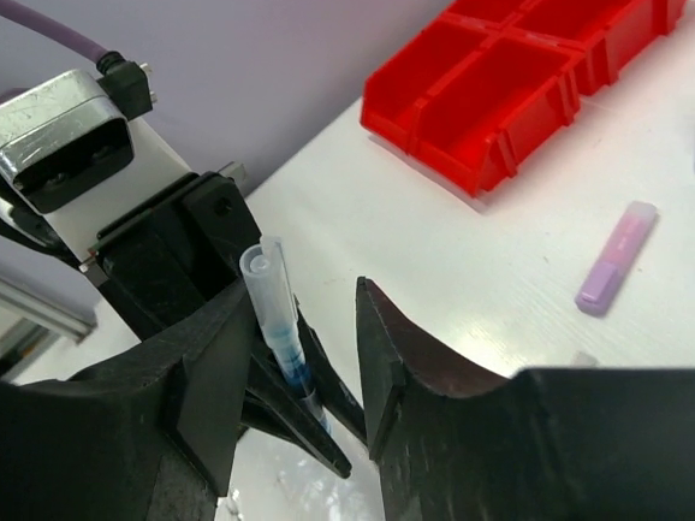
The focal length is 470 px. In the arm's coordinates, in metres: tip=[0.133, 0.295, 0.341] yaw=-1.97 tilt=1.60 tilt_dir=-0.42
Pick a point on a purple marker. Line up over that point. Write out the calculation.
Purple marker: at (604, 280)
Where the gripper would land: (529, 500)
Error right in the image ≈ 0.110 m
Error up in the image ≈ 0.154 m
Image right, in the arm's axes = (cos(yaw), sin(yaw)) = (cos(-1.97), sin(-1.97)) = (-0.389, -0.921)
Image up, in the arm's axes = (-sin(yaw), cos(yaw)) = (0.921, -0.389)
Move = error right · image right + error up · image up = 0.110 · (-0.389, -0.921) + 0.154 · (0.921, -0.389) = (0.099, -0.161) m
New position = tip + move = (0.133, 0.295) + (0.099, -0.161) = (0.232, 0.134) m
Length of the move = √(0.099² + (-0.161)²) = 0.189 m
Lined up before the move (within 0.02 m)? 0.189 ≥ 0.02, so no
